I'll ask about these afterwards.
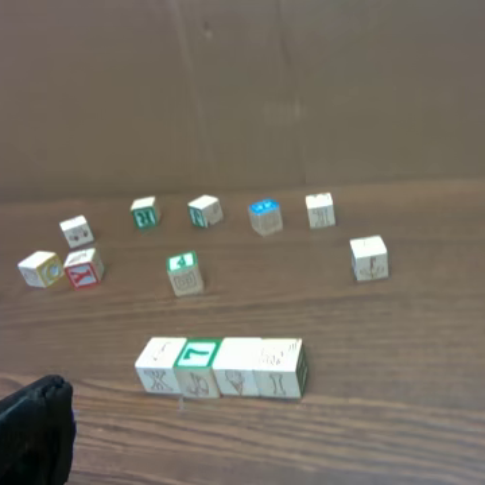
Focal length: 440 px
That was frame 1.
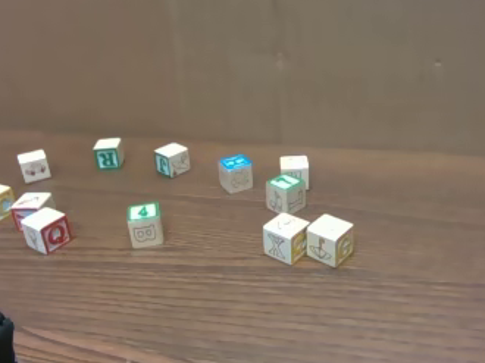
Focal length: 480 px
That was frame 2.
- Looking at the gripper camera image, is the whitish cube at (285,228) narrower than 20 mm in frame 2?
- no
